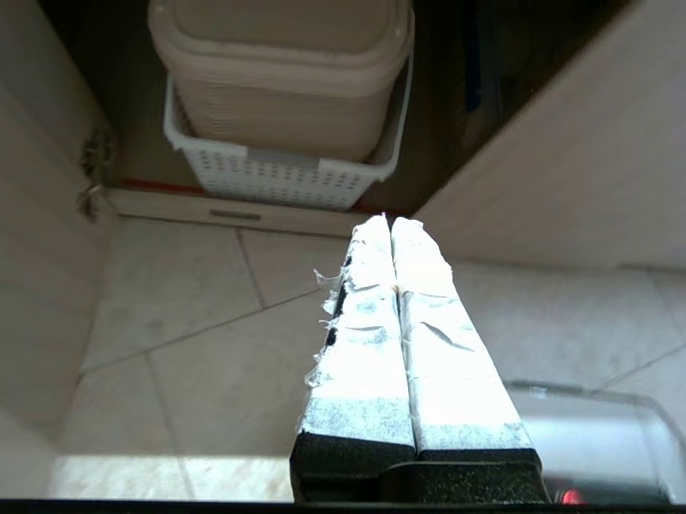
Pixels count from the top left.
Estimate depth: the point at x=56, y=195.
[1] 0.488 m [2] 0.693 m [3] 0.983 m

[1] 0.488 m

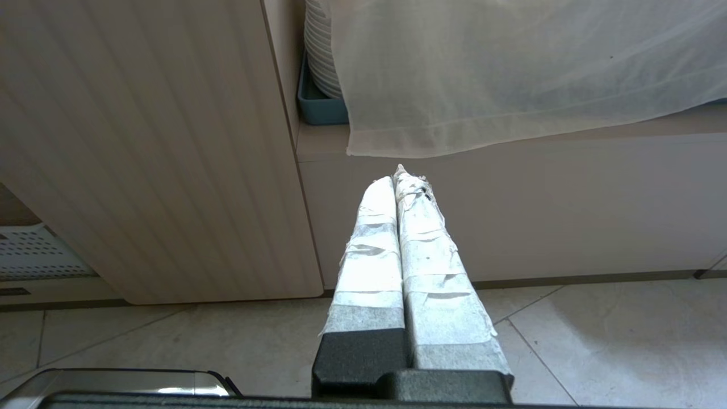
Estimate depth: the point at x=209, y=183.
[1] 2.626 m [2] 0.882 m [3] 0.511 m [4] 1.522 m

[3] 0.511 m

